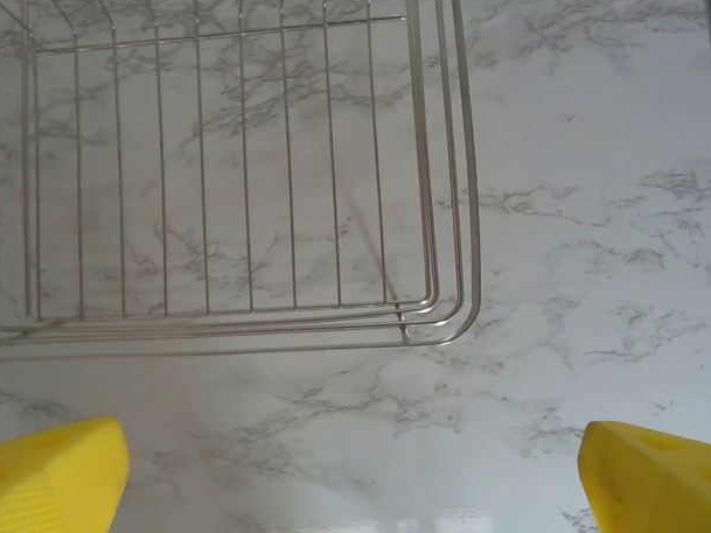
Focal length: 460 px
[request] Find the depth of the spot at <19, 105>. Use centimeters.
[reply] 35.4
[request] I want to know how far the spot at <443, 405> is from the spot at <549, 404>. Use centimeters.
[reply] 7.2
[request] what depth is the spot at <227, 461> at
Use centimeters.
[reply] 32.7
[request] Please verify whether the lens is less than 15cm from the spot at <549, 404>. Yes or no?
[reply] No.
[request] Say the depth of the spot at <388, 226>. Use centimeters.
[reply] 33.0
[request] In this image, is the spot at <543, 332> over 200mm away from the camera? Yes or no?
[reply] Yes.
